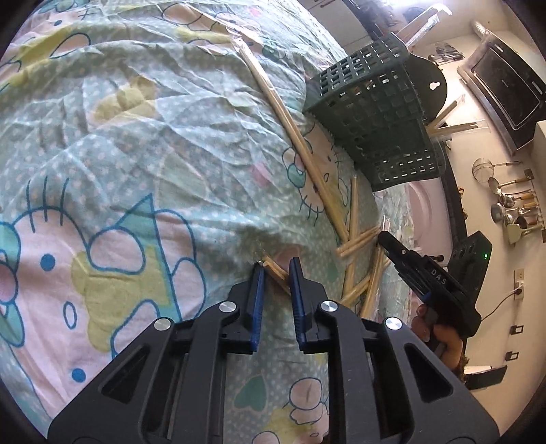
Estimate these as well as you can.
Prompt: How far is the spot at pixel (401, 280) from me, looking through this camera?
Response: 35.0 cm.

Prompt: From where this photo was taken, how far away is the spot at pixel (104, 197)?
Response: 6.3 cm.

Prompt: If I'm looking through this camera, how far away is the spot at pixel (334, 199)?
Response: 18.9 cm.

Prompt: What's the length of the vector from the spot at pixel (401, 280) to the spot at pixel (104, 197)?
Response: 45.3 cm.

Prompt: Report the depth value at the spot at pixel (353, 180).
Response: 22.6 cm.

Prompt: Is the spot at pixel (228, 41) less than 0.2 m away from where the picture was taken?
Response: Yep.

